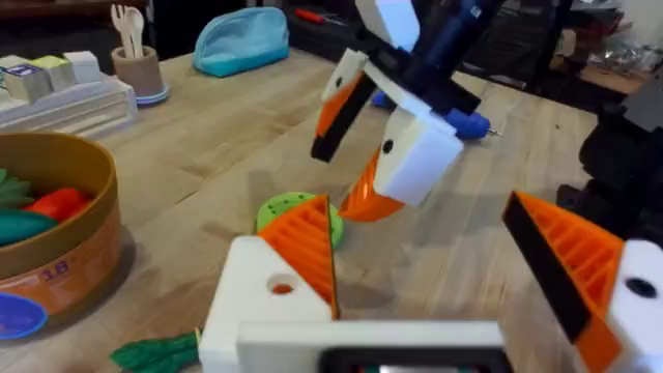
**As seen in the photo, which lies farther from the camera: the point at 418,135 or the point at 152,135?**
The point at 152,135

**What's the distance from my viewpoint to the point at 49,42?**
About 55.7 inches

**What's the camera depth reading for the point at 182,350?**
About 10.3 inches

